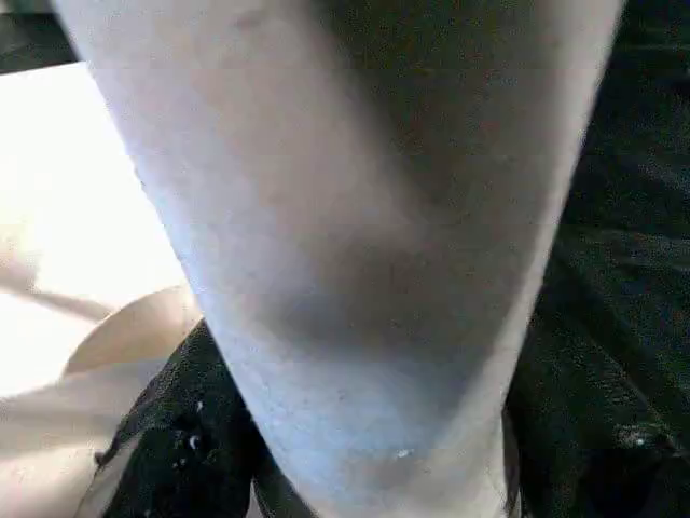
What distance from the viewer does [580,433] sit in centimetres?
6.5

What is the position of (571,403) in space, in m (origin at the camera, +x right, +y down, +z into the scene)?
(0.037, 0.023, 0.068)

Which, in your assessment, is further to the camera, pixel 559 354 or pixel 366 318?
pixel 559 354

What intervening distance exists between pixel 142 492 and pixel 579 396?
67 millimetres

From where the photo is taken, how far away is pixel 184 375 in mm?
73

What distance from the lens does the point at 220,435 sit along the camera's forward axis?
0.071 m

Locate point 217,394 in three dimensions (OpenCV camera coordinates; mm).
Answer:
(-22, 23, 73)

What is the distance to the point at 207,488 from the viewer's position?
68 millimetres

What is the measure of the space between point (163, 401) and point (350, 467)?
0.032 metres

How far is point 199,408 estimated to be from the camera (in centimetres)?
6.9

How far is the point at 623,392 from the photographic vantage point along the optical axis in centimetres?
6.5

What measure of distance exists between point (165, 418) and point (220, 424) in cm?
1.0

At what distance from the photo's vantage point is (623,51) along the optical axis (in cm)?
32.5

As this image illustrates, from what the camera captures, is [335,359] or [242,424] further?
[242,424]

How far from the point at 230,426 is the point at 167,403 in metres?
0.012

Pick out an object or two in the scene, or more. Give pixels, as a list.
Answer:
- leg (356, 248)

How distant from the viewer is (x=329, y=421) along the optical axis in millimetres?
64
